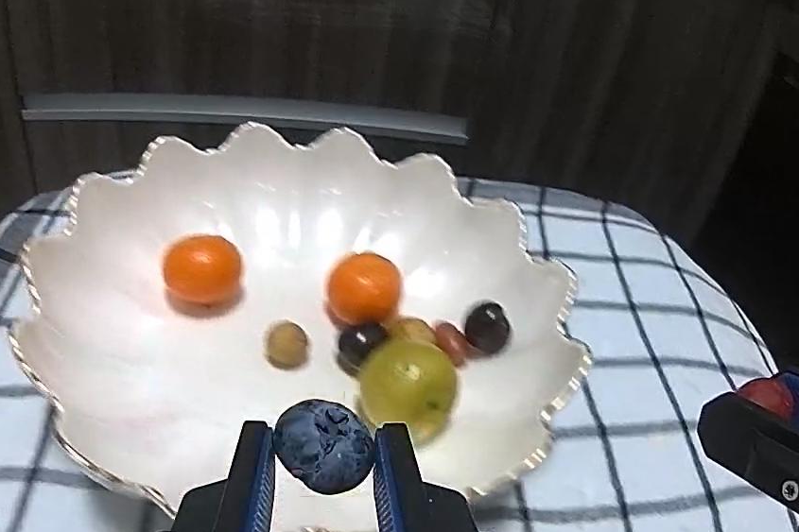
Looking at the picture, is the dark blue wrinkled round fruit at 326,445 down or up from the white scalloped bowl at 104,313? Just say which.
Answer: Down.
Horizontally in the photo, is the path from the dark blue wrinkled round fruit at 326,445 to the white scalloped bowl at 104,313 to the right or to the left?
Answer: Left.
Would the dark blue wrinkled round fruit at 326,445 be narrow enough for fingers opened to 1.5in? (yes/no)
Answer: Yes.
Does the dark blue wrinkled round fruit at 326,445 lie farther from the camera than the white scalloped bowl at 104,313, or closer to it?
Answer: Closer.
